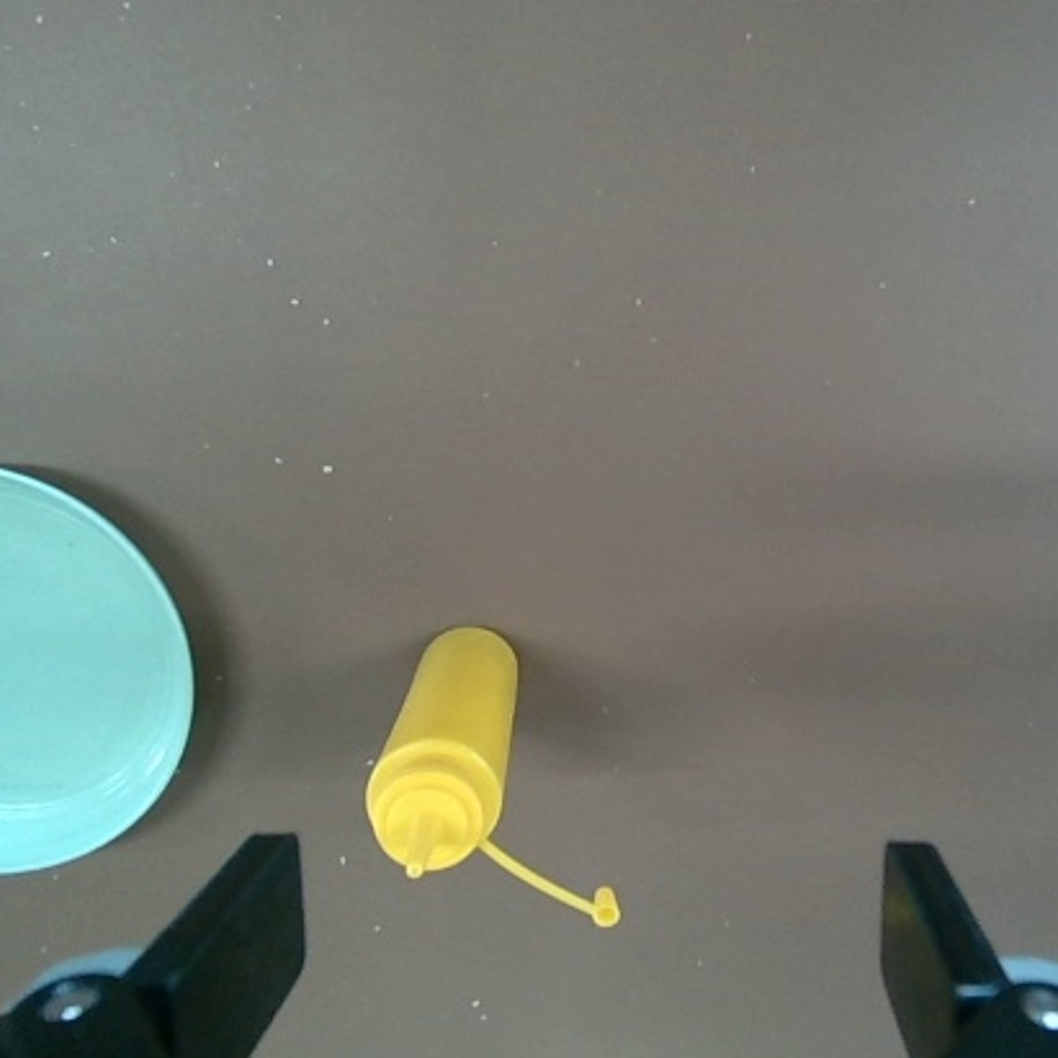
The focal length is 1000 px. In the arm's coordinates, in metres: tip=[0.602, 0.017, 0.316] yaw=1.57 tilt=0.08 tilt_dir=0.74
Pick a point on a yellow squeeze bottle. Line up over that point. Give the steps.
Yellow squeeze bottle: at (436, 786)
Going straight down, the gripper lands at: (604, 513)
Offset right in the image ≈ -0.060 m
Offset up in the image ≈ -0.069 m
Image right, in the arm's axes = (cos(yaw), sin(yaw)) = (cos(1.57), sin(1.57)) = (0.001, 1.000)
Image up, in the arm's axes = (-sin(yaw), cos(yaw)) = (-1.000, 0.001)
Move = offset right · image right + offset up · image up = -0.060 · (0.001, 1.000) + (-0.069) · (-1.000, 0.001) = (0.069, -0.060) m
New position = tip + move = (0.602, 0.017) + (0.069, -0.060) = (0.671, -0.043) m
Length of the move = √(0.069² + (-0.060)²) = 0.091 m
Already lined up (within 0.02 m)? 0.091 ≥ 0.02, so no
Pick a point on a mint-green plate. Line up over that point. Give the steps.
Mint-green plate: at (11, 639)
Going straight down, the gripper lands at: (604, 513)
Offset right in the image ≈ -0.281 m
Offset up in the image ≈ -0.054 m
Image right, in the arm's axes = (cos(yaw), sin(yaw)) = (cos(1.57), sin(1.57)) = (0.001, 1.000)
Image up, in the arm's axes = (-sin(yaw), cos(yaw)) = (-1.000, 0.001)
Move = offset right · image right + offset up · image up = -0.281 · (0.001, 1.000) + (-0.054) · (-1.000, 0.001) = (0.054, -0.281) m
New position = tip + move = (0.602, 0.017) + (0.054, -0.281) = (0.656, -0.264) m
Length of the move = √(0.054² + (-0.281)²) = 0.286 m
Already lined up (within 0.02 m)? 0.286 ≥ 0.02, so no
